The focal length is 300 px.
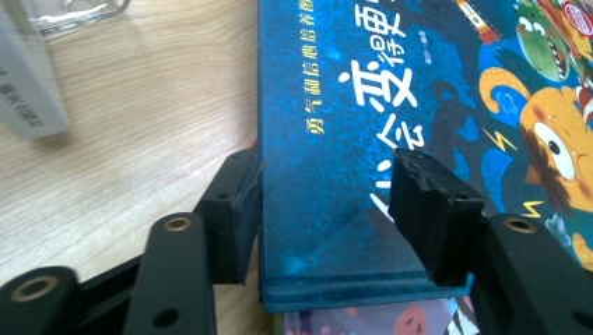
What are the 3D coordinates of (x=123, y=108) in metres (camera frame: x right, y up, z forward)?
(-0.074, 0.025, 0.129)

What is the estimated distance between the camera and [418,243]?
86mm

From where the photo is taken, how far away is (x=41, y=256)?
10.3 cm

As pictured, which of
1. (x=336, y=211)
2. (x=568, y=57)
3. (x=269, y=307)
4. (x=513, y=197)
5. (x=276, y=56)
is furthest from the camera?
(x=568, y=57)

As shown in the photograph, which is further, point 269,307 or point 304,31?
point 304,31

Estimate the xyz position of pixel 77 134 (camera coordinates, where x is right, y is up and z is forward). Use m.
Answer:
(-0.087, 0.013, 0.120)

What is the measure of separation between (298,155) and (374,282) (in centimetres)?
5.2

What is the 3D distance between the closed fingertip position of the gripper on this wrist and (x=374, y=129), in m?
0.043

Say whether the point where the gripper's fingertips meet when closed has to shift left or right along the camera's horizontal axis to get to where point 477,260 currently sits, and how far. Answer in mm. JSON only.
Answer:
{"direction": "right", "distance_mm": 33}

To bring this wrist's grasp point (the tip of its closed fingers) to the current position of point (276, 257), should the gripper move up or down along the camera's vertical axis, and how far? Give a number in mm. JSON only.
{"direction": "down", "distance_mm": 27}

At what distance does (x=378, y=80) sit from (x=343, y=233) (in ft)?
0.293

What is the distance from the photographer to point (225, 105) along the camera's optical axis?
0.477ft

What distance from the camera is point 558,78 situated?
0.215 meters

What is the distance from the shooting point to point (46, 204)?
10.9cm

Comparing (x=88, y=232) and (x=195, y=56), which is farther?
(x=195, y=56)

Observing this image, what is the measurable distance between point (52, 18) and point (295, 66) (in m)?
0.108

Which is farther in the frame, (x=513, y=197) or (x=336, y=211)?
(x=513, y=197)

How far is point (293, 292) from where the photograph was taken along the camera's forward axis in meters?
0.092

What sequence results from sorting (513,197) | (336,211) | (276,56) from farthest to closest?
(513,197), (276,56), (336,211)

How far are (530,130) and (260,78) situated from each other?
0.555 ft

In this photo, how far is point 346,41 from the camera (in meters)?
0.160

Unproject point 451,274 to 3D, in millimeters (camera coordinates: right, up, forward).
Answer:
(39, -27, 77)

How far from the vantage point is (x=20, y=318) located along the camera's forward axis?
0.048 metres

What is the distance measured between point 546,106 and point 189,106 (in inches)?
8.74

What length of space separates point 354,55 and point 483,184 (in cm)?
9.4

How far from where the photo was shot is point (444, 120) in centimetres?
16.3

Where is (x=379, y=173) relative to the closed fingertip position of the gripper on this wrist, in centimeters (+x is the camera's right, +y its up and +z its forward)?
(2.5, -0.1, 1.6)
